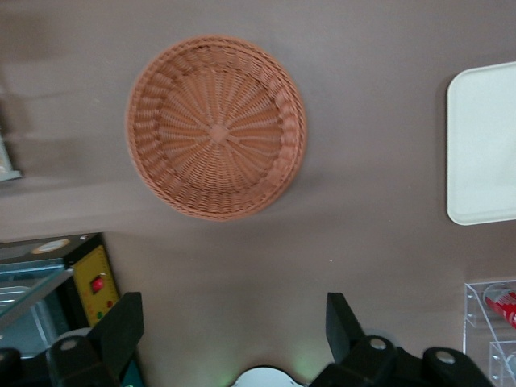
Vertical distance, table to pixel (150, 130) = 3.0 centimetres.
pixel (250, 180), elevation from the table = 1.7 centimetres.
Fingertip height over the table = 42.1 centimetres.
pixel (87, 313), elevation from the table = 10.7 centimetres.
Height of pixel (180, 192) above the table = 3.9 centimetres.
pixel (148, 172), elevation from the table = 5.5 centimetres.
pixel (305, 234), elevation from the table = 0.0 centimetres.
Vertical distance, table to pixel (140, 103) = 4.9 centimetres.
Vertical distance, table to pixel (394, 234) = 0.0 centimetres.
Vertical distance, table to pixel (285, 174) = 5.2 centimetres.
